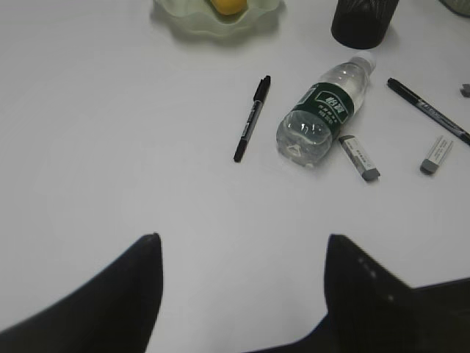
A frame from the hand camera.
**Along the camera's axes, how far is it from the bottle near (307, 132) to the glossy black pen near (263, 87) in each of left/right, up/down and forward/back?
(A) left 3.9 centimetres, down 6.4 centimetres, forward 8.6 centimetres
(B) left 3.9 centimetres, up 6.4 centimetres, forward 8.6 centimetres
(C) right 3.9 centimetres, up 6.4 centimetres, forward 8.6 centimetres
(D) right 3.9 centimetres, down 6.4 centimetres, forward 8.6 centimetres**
(B)

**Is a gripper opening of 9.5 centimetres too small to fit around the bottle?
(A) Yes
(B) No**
(B)

